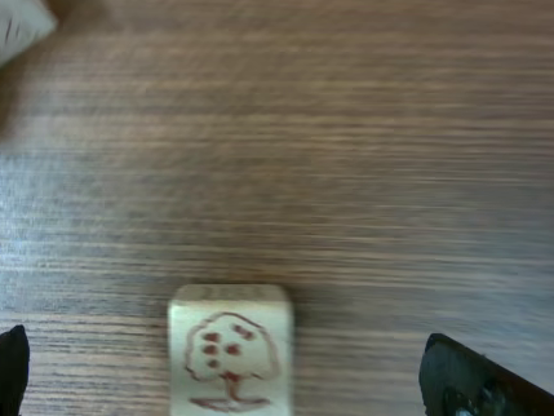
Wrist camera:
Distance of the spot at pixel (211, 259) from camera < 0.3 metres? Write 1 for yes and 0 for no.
1
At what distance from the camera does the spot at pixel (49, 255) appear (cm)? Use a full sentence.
Measured from the camera, the spot at pixel (49, 255) is 13 centimetres away.
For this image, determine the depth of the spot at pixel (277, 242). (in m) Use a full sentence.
From where the picture was taken, the spot at pixel (277, 242) is about 0.14 metres away.
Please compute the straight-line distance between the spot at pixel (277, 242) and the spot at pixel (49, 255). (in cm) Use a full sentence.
Going straight from the spot at pixel (277, 242) to the spot at pixel (49, 255) covers 8 centimetres.
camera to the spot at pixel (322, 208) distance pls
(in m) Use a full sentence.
From the viewpoint of this photo, the spot at pixel (322, 208) is 0.14 metres away.
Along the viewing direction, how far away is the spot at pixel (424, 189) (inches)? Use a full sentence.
The spot at pixel (424, 189) sits 6 inches from the camera.
